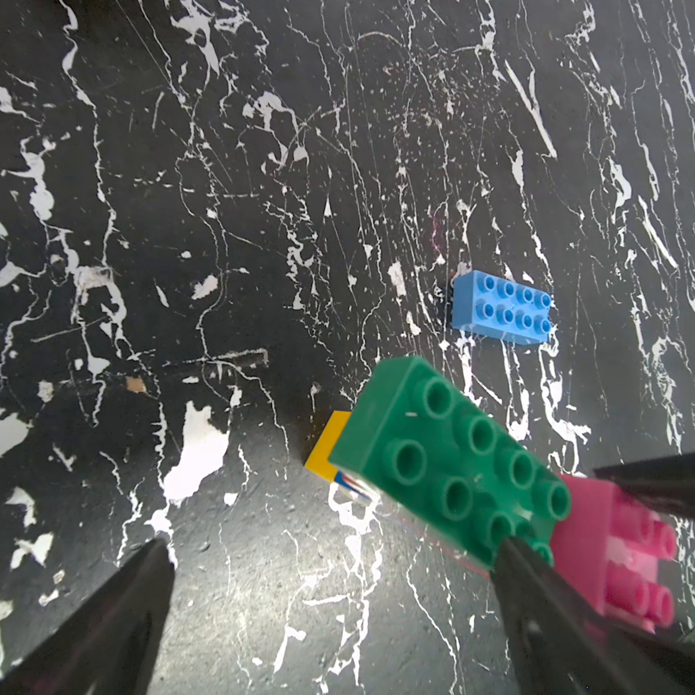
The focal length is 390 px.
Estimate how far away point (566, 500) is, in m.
0.107
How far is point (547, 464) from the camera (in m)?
0.268
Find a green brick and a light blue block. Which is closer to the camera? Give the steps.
Green brick: at (420, 442), depth ≈ 9.3 cm
Light blue block: at (501, 310), depth ≈ 23.9 cm
Comparison: 9.3 < 23.9
Answer: green brick
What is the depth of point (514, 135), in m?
0.297
